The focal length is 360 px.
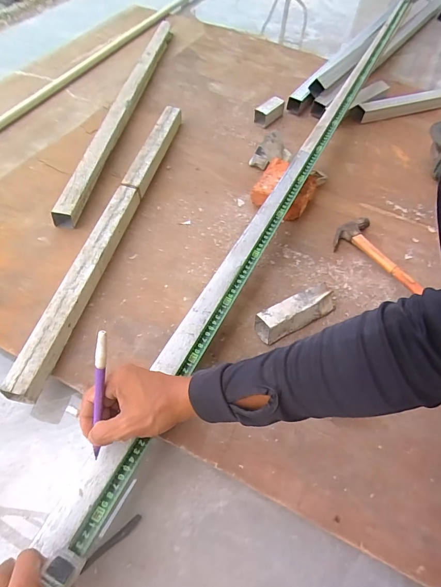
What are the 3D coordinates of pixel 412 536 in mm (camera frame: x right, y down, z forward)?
(226, 286, 419)

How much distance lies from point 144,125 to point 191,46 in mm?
475

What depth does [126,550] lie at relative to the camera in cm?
41.2

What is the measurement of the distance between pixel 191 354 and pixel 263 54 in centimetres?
111.8

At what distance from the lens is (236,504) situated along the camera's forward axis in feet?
1.46

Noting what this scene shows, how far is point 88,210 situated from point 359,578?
2.336 feet

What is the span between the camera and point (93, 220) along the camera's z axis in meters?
0.68

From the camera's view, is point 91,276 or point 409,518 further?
point 91,276

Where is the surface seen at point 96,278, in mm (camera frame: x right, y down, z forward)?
(-199, -24, 569)

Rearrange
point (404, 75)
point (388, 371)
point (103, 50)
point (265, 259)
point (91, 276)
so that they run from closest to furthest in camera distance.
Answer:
point (388, 371)
point (91, 276)
point (265, 259)
point (103, 50)
point (404, 75)

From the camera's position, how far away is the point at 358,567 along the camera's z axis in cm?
42.0

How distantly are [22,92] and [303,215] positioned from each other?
2.796 feet

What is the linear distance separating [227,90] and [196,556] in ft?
3.53

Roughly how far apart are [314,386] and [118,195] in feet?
1.71

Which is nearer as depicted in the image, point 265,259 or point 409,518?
point 409,518

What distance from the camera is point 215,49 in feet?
3.85

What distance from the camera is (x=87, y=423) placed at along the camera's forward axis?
1.237ft

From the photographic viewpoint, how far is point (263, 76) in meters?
1.07

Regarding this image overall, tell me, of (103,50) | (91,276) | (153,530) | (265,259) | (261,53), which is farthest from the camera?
(261,53)

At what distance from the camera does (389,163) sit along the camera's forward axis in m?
0.86

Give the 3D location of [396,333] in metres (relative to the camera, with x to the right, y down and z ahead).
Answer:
(0.140, 0.032, 0.283)

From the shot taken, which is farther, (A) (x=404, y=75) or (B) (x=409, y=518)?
(A) (x=404, y=75)

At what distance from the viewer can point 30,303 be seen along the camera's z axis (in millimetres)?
559
